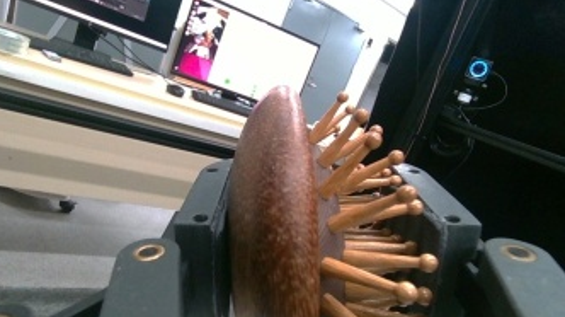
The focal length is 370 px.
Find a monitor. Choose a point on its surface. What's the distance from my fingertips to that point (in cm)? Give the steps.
Where the fingertips would meet: pixel (306, 190), depth ≈ 11.2 cm
Monitor: pixel (244, 57), depth ≈ 163.6 cm
Forward = object depth − fingertip depth = 163.6 − 11.2 = 152.4 cm
Right of the fingertips ≈ -13.2 cm
Down from the fingertips ≈ -49.9 cm
Total distance = √(forward² + right² + down²) = √(152.4² + (-13.2)² + (-49.9)²) = 160.9 cm
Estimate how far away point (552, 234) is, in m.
1.091
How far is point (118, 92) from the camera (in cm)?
115.7
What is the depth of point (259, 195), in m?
0.077
